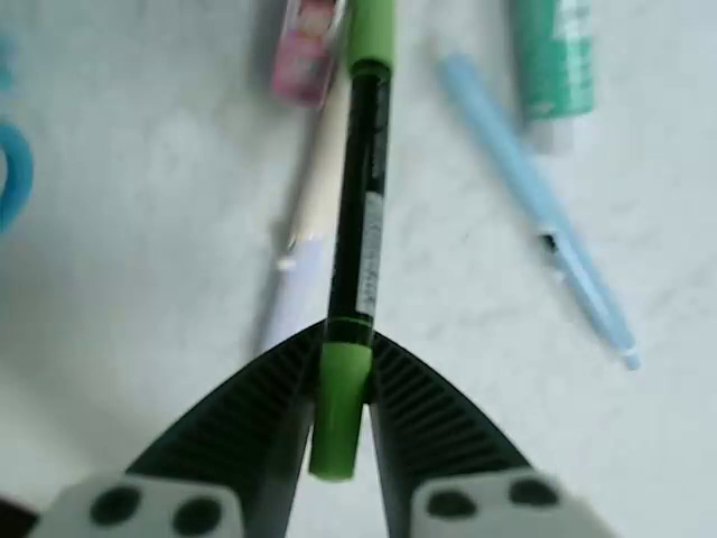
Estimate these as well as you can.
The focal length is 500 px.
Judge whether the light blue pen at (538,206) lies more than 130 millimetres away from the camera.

Yes.

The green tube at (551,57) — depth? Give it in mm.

155 millimetres.

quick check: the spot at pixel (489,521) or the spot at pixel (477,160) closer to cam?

The spot at pixel (489,521).

